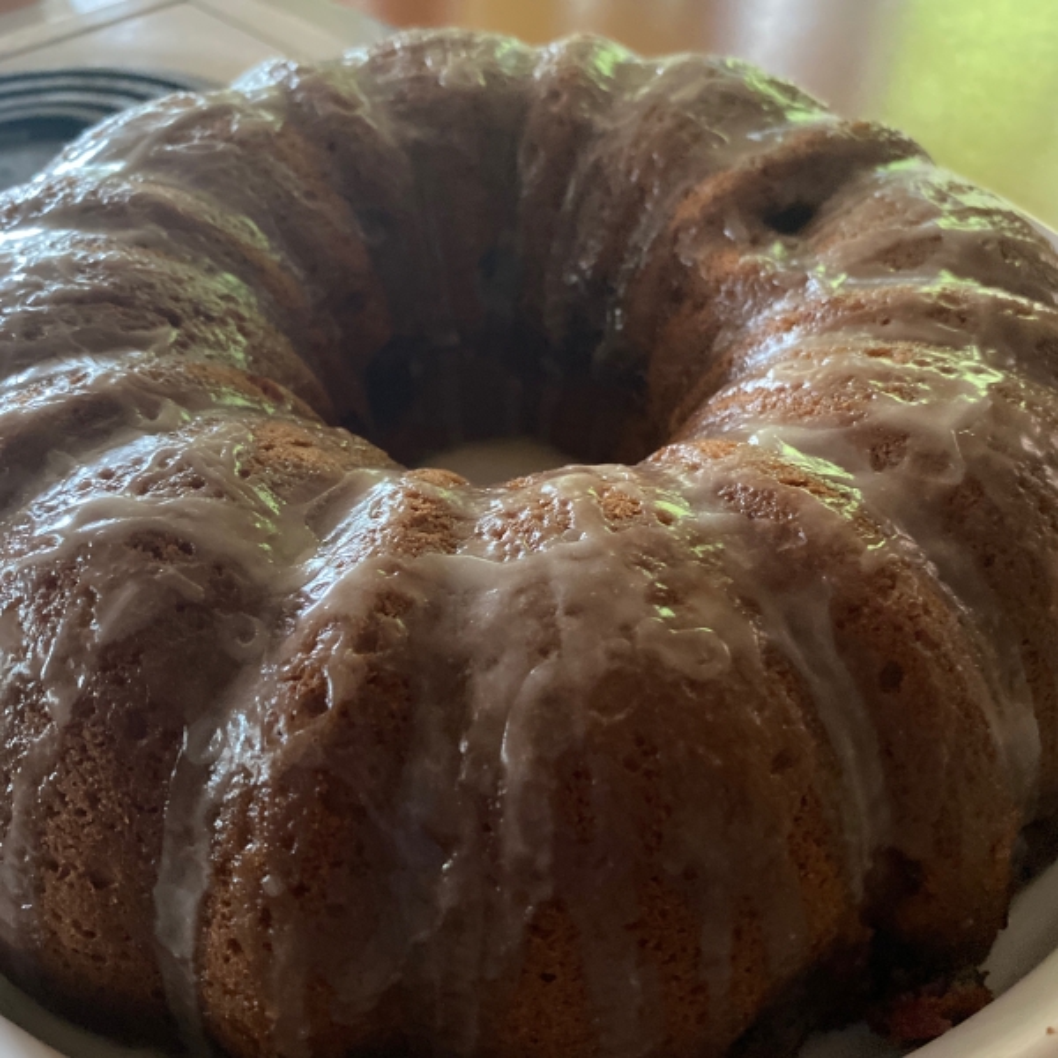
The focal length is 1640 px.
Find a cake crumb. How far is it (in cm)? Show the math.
Pixel: (931, 1009)
Edges: (875, 1027), (990, 993)
Apparent size = sqrt((990 - 875)^2 + (1027 - 993)^2) = 120 px
Real size ≈ 2.3 cm
Distance from the camera = focal length * real size / apparent size = 1640 * 2.3 / 120 = 31.4 cm
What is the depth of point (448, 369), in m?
0.45
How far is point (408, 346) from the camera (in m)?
0.44
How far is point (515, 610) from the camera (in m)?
0.30
